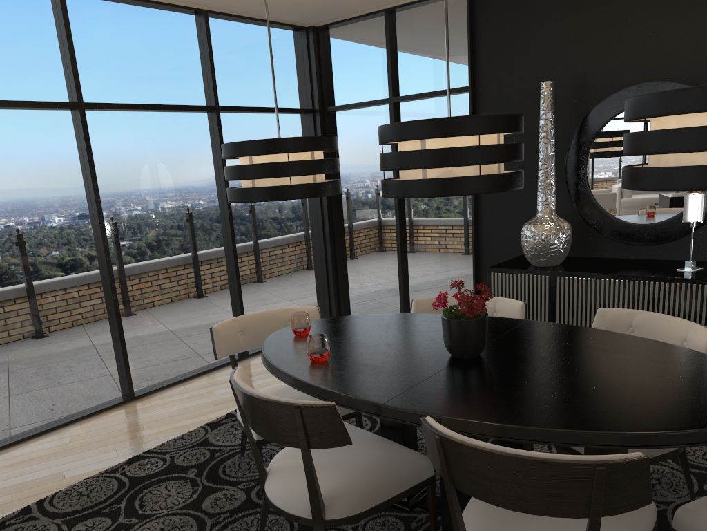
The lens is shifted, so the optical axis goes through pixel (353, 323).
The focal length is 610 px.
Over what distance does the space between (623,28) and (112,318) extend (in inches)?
155

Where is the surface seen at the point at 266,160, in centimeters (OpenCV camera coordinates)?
(-38, -71, 267)

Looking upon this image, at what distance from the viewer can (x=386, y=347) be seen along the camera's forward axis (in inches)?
104

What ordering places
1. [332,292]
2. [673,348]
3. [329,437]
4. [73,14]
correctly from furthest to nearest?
[332,292]
[73,14]
[673,348]
[329,437]

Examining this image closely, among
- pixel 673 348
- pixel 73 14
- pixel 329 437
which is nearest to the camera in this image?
pixel 329 437

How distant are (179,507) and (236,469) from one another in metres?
0.41

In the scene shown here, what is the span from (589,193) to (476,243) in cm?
97

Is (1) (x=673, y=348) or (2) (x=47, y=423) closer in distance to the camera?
(1) (x=673, y=348)

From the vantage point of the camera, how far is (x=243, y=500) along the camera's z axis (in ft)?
9.66

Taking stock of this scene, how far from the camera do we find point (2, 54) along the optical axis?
358cm

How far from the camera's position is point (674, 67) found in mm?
3841

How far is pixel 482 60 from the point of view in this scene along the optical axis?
4.59m

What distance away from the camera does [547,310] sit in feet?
13.5

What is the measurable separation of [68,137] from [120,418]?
186 cm

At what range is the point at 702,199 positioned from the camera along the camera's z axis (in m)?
3.63

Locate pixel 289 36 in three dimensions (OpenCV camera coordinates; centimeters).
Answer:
(-55, -248, 528)

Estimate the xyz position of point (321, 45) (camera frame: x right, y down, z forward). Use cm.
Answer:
(-28, -247, 541)

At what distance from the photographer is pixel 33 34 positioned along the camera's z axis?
369 centimetres

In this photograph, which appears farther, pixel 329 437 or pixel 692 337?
pixel 692 337

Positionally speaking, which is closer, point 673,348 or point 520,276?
point 673,348

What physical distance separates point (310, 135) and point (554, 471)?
4.67m

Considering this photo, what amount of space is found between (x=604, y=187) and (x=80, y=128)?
355 cm

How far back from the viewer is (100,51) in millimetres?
4022
